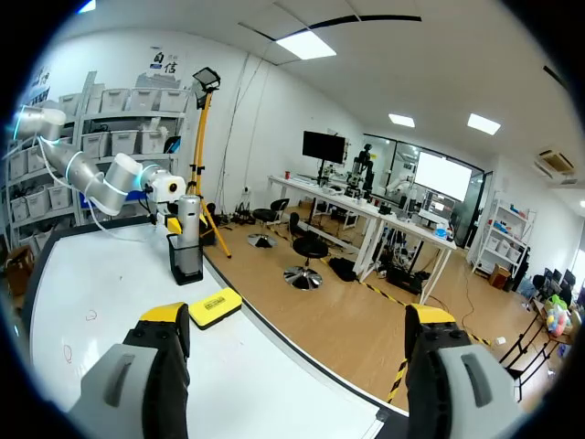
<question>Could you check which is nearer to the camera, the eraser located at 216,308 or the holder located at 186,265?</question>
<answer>eraser</answer>
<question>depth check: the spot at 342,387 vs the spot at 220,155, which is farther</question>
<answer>spot at 220,155</answer>
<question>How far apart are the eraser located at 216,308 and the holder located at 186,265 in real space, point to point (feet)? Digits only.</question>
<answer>0.4</answer>
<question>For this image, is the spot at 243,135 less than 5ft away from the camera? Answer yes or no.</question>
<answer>No</answer>
